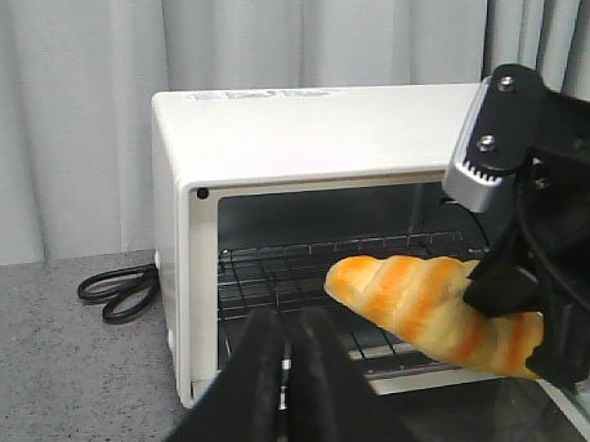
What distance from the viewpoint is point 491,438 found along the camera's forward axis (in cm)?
47.5

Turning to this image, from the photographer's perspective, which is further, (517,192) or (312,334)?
(517,192)

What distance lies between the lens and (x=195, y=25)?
0.640 m

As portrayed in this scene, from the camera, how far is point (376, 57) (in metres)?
0.686

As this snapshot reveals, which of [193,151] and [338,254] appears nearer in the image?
[193,151]

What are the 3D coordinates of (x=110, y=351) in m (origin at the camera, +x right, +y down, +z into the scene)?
(-0.157, 0.110, 0.547)

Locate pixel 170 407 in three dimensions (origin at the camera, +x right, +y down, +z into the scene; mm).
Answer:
(-94, 140, 491)

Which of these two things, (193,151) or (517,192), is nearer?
(517,192)

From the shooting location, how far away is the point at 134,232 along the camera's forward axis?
2.259ft

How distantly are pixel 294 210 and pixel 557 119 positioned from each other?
0.363 metres

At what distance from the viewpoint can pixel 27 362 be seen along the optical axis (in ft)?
1.737

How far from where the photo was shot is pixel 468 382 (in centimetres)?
47.7

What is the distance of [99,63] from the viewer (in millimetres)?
611

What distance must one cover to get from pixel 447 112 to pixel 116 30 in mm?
318

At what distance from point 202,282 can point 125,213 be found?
0.286 meters

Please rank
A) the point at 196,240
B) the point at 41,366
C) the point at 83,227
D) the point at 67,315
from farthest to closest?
the point at 83,227 → the point at 67,315 → the point at 41,366 → the point at 196,240

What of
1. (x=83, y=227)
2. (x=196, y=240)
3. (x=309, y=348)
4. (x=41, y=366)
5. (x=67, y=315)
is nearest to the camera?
(x=309, y=348)

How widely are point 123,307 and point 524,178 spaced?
1.370 ft

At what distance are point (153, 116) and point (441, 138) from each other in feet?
0.760

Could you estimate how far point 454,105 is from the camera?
1.826 ft

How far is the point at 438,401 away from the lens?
0.508 metres

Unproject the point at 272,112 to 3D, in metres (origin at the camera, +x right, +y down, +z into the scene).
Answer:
(-0.018, -0.088, 0.508)

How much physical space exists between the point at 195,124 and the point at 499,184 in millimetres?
252
